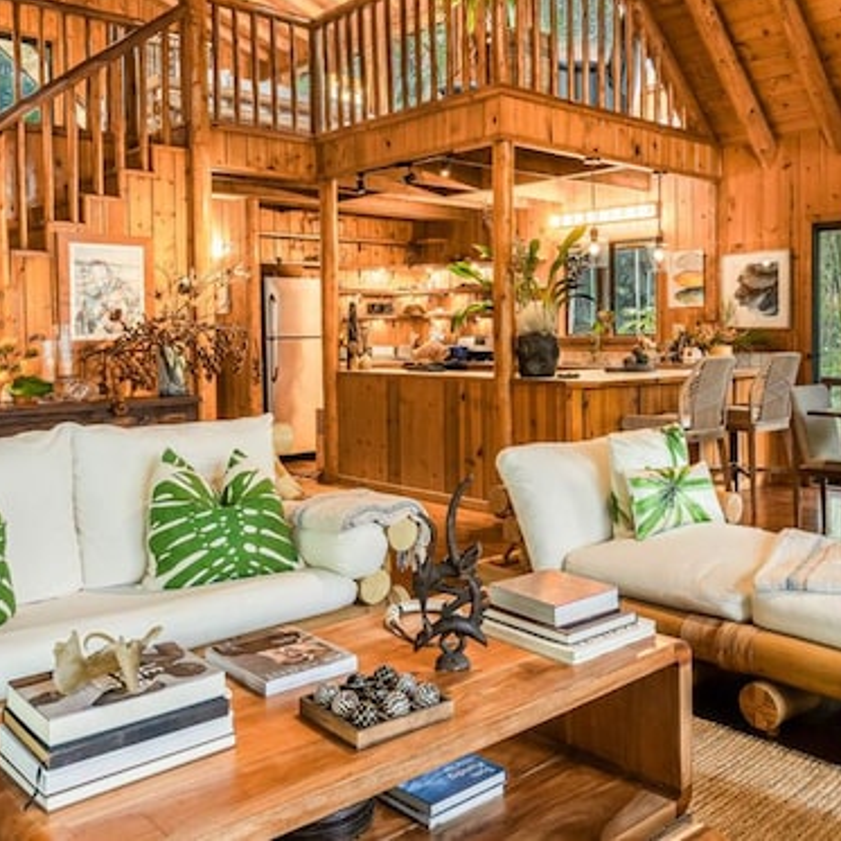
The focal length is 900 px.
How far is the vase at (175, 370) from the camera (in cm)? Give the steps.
Edge pixels: (173, 347), (172, 395)
True size ≈ 29.4 cm
Size in pixels = sqrt((173 - 172)^2 + (395 - 347)^2) = 48 px
Distance from the camera = focal length * true size / size in pixels = 900 * 29.4 / 48 = 551.2 cm
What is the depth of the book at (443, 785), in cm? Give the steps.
Edge pixels: (397, 809), (501, 765)
True size ≈ 25.1 cm
Size in pixels = sqrt((501 - 397)^2 + (809 - 765)^2) = 113 px
Distance from the camera = focal length * true size / size in pixels = 900 * 25.1 / 113 = 199.9 cm
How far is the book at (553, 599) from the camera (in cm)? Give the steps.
Edge pixels: (493, 582), (611, 613)
True size ≈ 29.8 cm
Size in pixels = sqrt((611 - 493)^2 + (613 - 582)^2) = 122 px
Distance from the camera = focal length * true size / size in pixels = 900 * 29.8 / 122 = 219.8 cm
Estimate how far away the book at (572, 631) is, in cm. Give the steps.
Edge pixels: (484, 616), (636, 621)
True size ≈ 36.4 cm
Size in pixels = sqrt((636 - 484)^2 + (621 - 616)^2) = 152 px
Distance from the camera = focal length * true size / size in pixels = 900 * 36.4 / 152 = 215.5 cm
